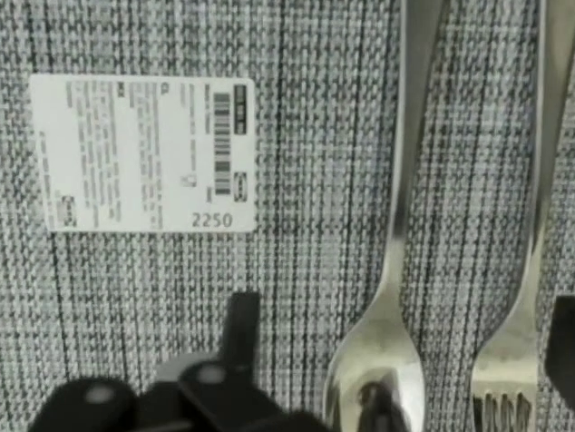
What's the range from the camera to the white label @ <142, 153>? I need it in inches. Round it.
About 7 inches
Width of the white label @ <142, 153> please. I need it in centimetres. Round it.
About 6 centimetres
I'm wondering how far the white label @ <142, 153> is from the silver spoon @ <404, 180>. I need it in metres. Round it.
About 0.08 metres
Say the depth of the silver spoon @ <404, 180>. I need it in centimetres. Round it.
About 19 centimetres
